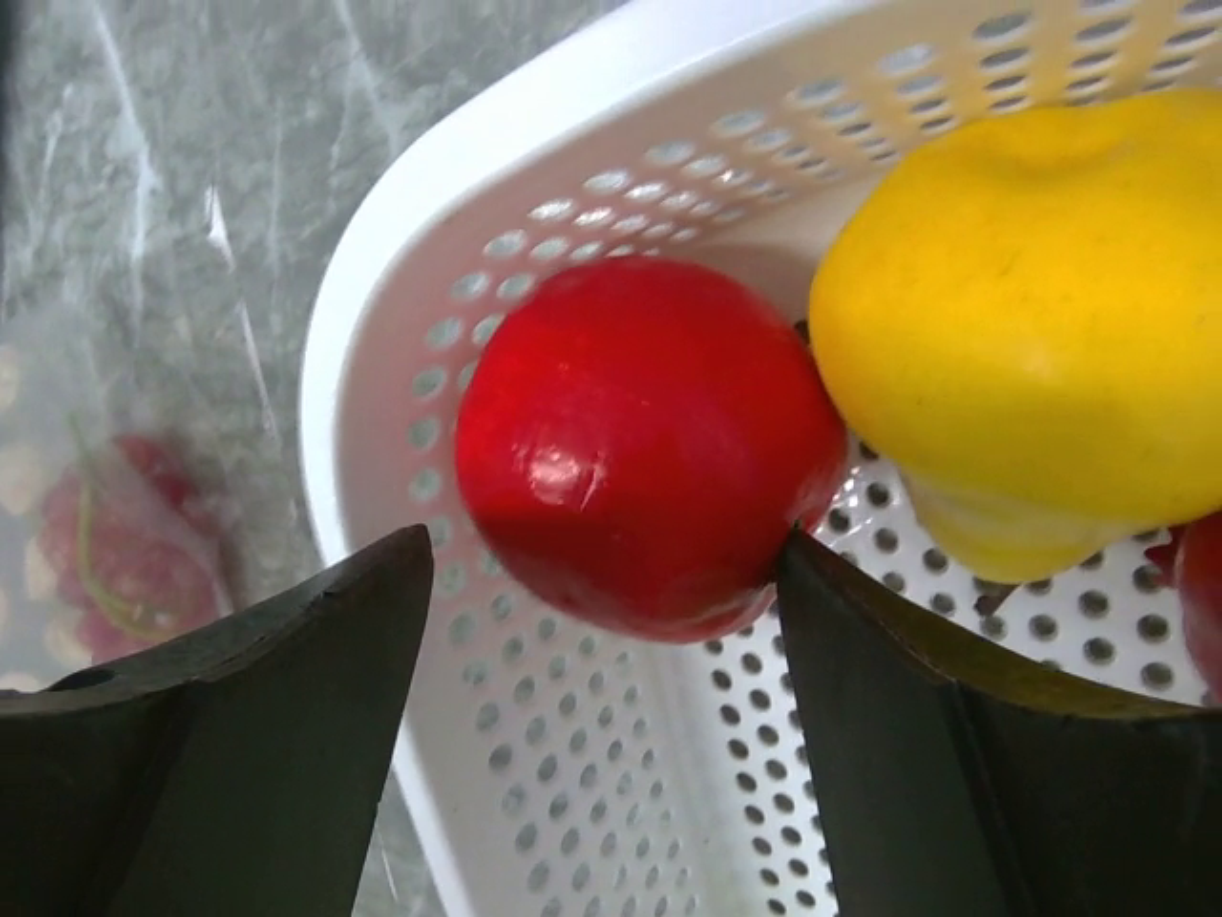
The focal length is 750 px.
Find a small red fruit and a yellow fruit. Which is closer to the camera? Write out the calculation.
Small red fruit: pixel (646, 438), depth ≈ 12.3 cm
Yellow fruit: pixel (1016, 304), depth ≈ 10.0 cm
Depths: 10.0 < 12.3
Closer: yellow fruit
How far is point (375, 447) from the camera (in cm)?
14.5
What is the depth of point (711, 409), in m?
0.125
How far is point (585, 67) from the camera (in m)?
0.097
